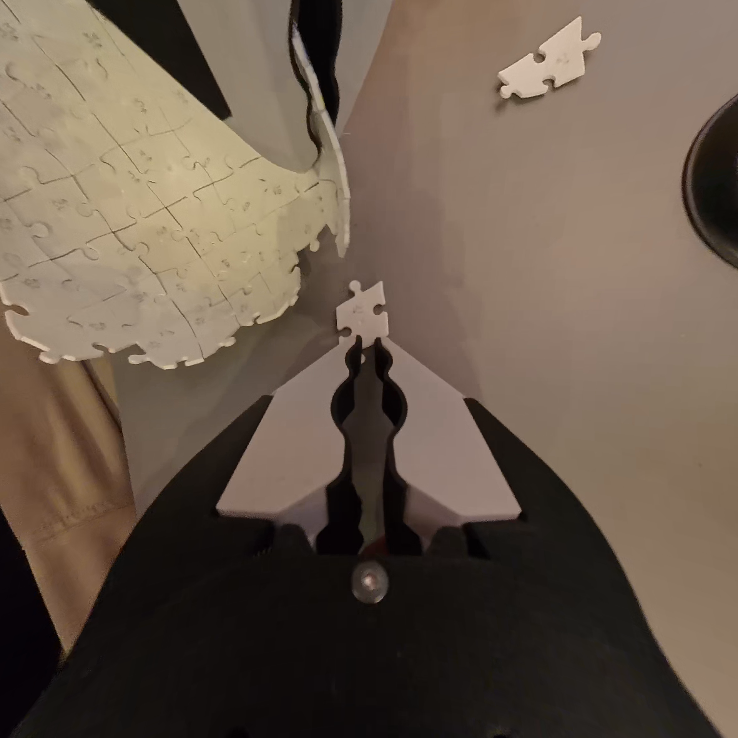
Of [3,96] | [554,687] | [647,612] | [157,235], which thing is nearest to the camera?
[554,687]

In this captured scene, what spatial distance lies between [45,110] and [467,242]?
0.176m

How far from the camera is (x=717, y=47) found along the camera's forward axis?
134 millimetres

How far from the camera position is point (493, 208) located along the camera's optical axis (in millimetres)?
150

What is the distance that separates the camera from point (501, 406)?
0.144 metres

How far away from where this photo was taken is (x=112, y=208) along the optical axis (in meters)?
0.143

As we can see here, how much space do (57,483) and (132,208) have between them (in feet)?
0.602

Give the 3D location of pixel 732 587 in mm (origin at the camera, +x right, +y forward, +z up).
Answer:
(143, 122, -86)

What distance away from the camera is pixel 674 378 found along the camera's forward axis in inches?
5.13

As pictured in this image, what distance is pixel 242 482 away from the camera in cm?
6.9

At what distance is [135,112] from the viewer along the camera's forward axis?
5.06 inches

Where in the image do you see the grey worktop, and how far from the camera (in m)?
(519, 279), 0.145 m

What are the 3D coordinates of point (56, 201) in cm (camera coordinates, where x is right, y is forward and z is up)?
(-13.1, 13.0, 7.0)

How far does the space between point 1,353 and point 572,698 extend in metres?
0.326

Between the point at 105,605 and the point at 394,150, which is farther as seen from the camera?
the point at 394,150

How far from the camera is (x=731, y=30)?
133 millimetres
